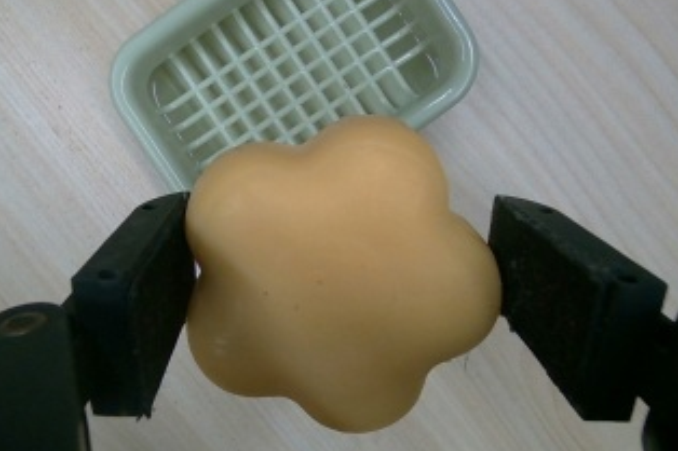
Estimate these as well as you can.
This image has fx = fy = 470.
Would the dish grid located at (301, 61) need a longer hook than the orange flower-shaped soap located at (346, 296) to pull it in to the camera?
Answer:
yes
If the true camera distance of the orange flower-shaped soap located at (346, 296) were mistakenly recorded as the distance of the dish grid located at (301, 61), would the recorded value for the dish grid located at (301, 61) be too low or too high?
Answer:
too low
